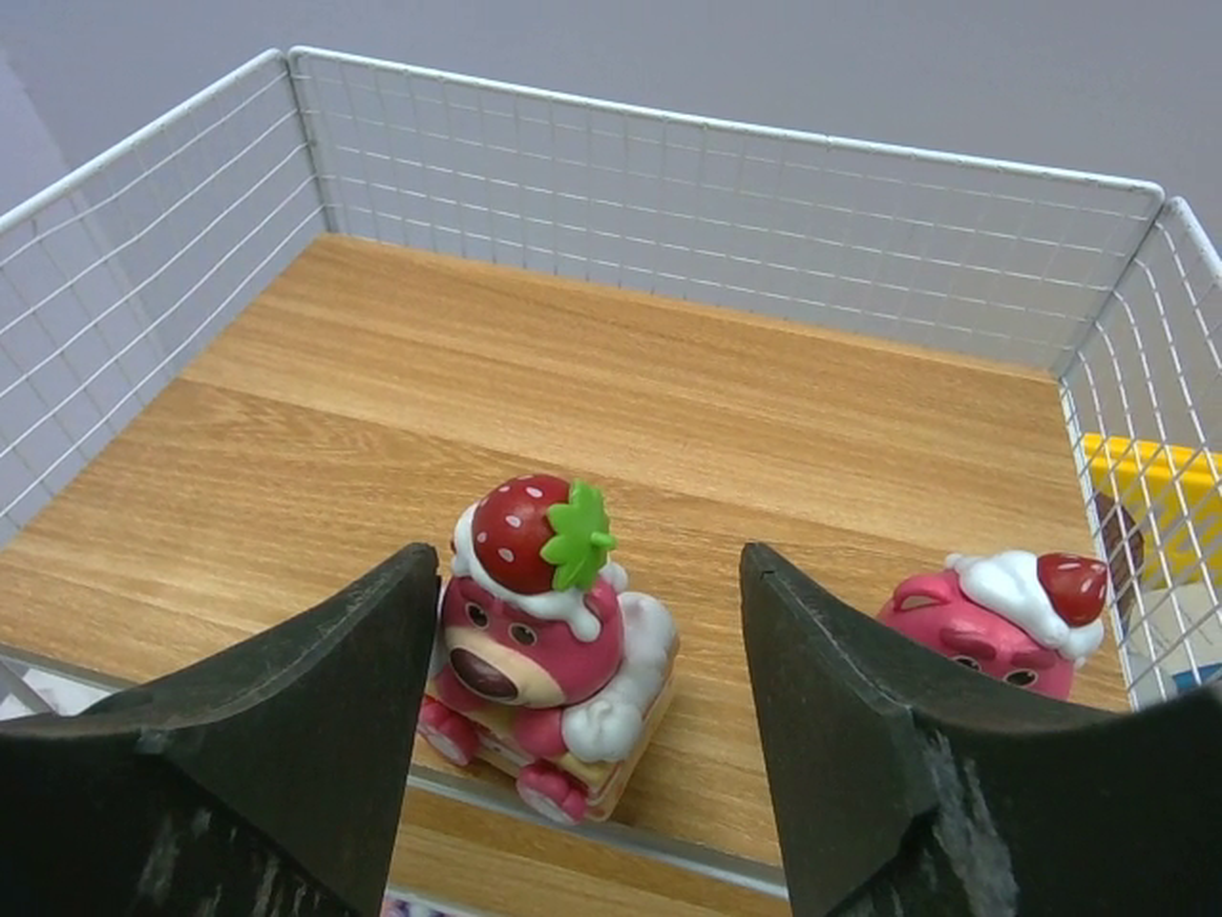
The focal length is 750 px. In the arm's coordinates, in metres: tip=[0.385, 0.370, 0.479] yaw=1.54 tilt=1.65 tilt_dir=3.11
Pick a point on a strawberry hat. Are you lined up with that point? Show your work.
Strawberry hat: pixel (537, 543)
Going straight down, the gripper lands at: (585, 561)
Gap right in the picture ≈ -0.009 m
Gap up in the picture ≈ -0.012 m (as if seen from straight overhead; perspective puts the point's pixel above the landing spot)
Picture right, in the arm's axes = (cos(yaw), sin(yaw)) = (cos(1.54), sin(1.54)) = (0.031, 1.000)
Picture up, in the arm's axes = (-sin(yaw), cos(yaw)) = (-1.000, 0.031)
Move = gap right · picture right + gap up · picture up = -0.009 · (0.031, 1.000) + (-0.012) · (-1.000, 0.031) = (0.012, -0.009) m
New position = tip + move = (0.385, 0.370) + (0.012, -0.009) = (0.397, 0.361) m
Distance to move = √(0.012² + (-0.009)²) = 0.015 m
Lined up (within 0.02 m)? 0.015 < 0.02, so yes
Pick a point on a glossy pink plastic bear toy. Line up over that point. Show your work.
Glossy pink plastic bear toy: pixel (1012, 616)
Going straight down, the gripper lands at: (585, 561)
Gap right in the picture ≈ 0.075 m
Gap up in the picture ≈ -0.019 m
Picture right, in the arm's axes = (cos(yaw), sin(yaw)) = (cos(1.54), sin(1.54)) = (0.031, 1.000)
Picture up, in the arm's axes = (-sin(yaw), cos(yaw)) = (-1.000, 0.031)
Move = gap right · picture right + gap up · picture up = 0.075 · (0.031, 1.000) + (-0.019) · (-1.000, 0.031) = (0.021, 0.074) m
New position = tip + move = (0.385, 0.370) + (0.021, 0.074) = (0.406, 0.444) m
Distance to move = √(0.021² + 0.074²) = 0.077 m
Lined up to begin with (within 0.02 m)? 0.077 ≥ 0.02, so no
